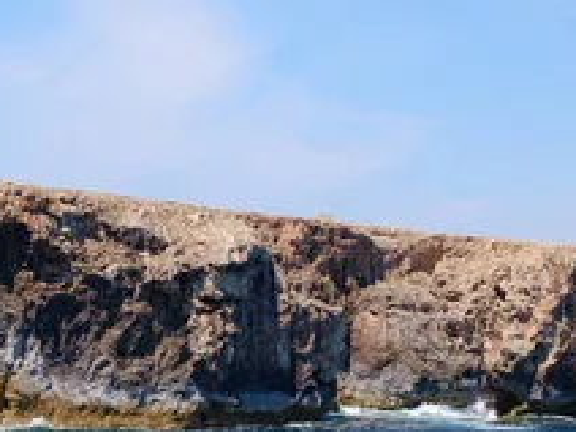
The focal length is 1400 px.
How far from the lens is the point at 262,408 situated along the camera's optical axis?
5264cm

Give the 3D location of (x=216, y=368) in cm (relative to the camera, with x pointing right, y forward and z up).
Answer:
(-260, 5039, -550)

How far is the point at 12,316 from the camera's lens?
156 feet

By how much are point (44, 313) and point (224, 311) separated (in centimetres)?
643

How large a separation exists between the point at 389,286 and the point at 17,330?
19.6 meters

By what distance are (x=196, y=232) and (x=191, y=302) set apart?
3.38 metres

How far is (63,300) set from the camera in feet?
160

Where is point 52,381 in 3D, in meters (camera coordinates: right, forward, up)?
(-8.23, 48.35, -5.82)

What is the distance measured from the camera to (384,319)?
60.4 meters

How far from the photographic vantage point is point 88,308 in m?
49.1

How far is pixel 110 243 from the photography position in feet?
166

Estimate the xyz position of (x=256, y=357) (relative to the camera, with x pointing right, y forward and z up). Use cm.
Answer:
(-117, 5220, -528)

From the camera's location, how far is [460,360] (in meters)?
61.5

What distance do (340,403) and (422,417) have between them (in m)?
3.44

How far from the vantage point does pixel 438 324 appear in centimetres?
6083

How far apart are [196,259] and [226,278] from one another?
1275 mm

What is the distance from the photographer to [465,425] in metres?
57.2

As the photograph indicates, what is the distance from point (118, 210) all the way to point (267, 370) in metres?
8.30
